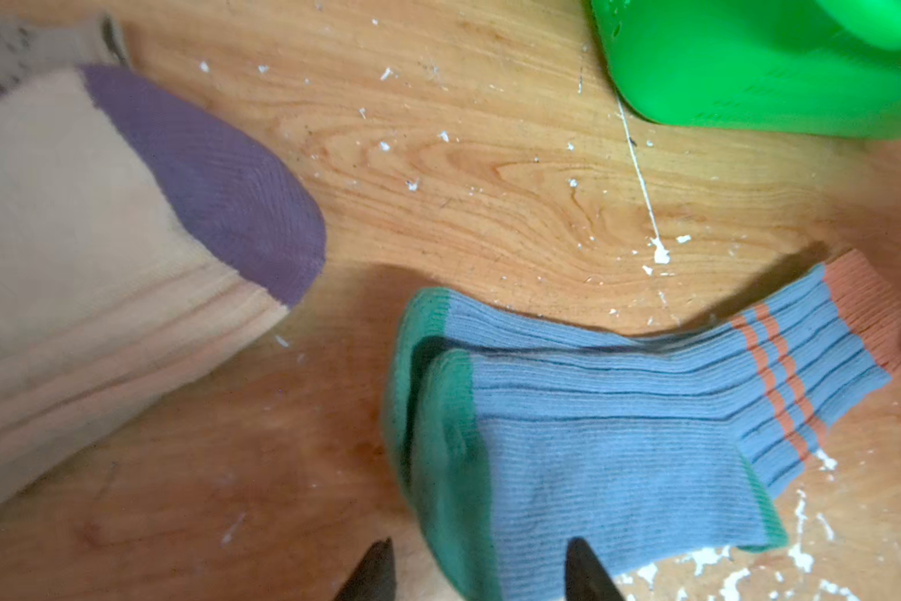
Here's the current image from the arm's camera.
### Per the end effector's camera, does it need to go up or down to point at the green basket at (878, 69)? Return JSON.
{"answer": "up"}

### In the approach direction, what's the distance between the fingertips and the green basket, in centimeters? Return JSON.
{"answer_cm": 14.4}

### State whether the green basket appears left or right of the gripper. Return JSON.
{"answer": "right"}

